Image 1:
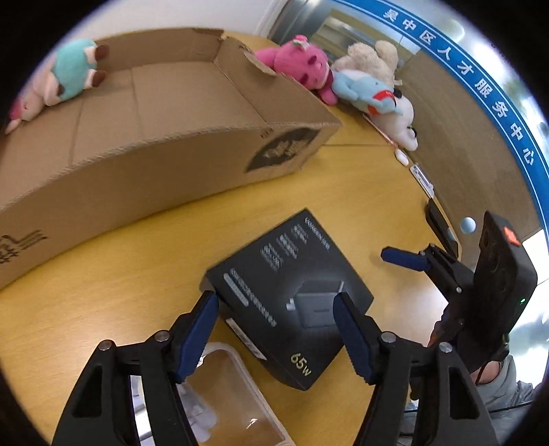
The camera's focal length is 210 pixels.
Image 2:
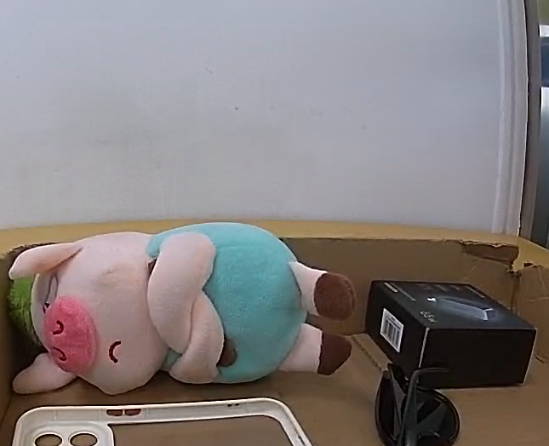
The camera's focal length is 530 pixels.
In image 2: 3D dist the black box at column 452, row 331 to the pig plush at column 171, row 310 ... 7 in
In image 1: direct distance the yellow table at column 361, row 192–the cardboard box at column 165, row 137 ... 11 in
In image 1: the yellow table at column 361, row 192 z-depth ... 12 in
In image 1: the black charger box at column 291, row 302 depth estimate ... 5 in
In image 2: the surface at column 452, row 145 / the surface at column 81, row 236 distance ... 27 in
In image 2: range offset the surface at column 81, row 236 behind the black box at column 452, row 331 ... 15 in
